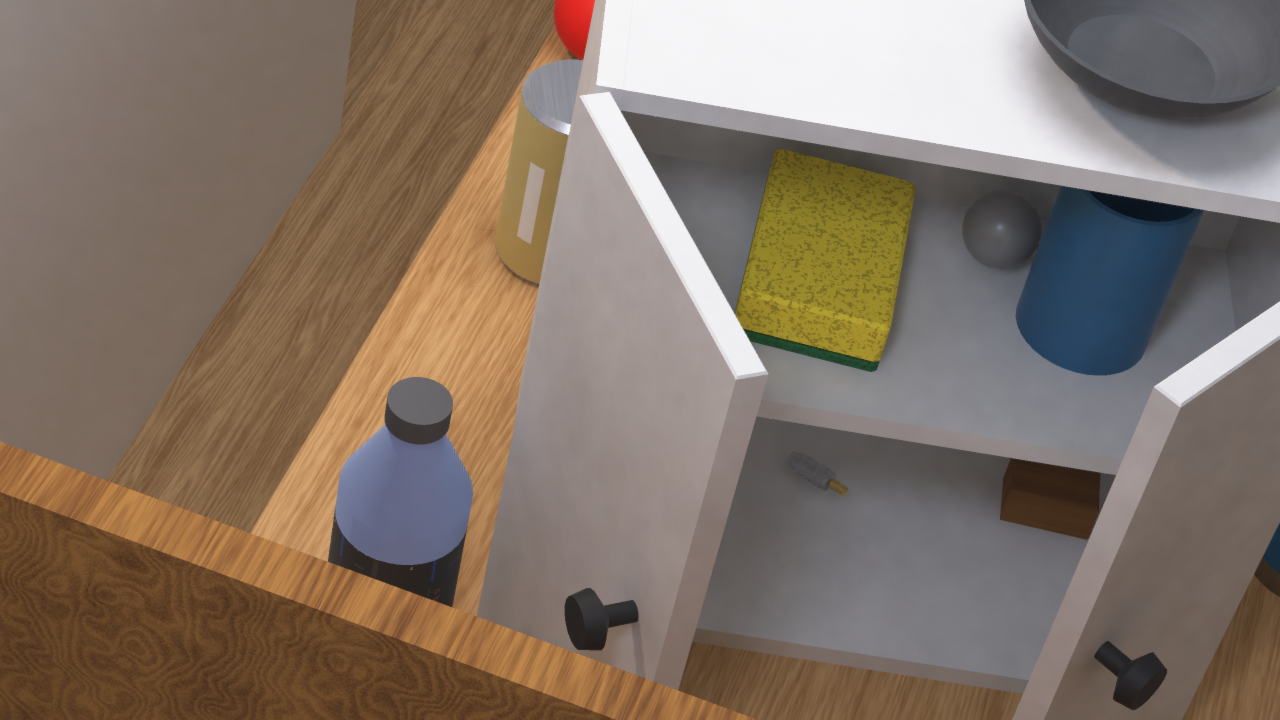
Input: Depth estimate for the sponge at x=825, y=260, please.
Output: Approximately 4.4 feet.
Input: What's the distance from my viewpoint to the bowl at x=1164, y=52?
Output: Roughly 4.2 feet from the viewpoint.
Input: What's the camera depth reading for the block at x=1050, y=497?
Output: Somewhere near 4.9 feet.
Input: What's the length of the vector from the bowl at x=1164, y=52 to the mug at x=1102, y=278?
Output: Straight line: 0.4 feet.
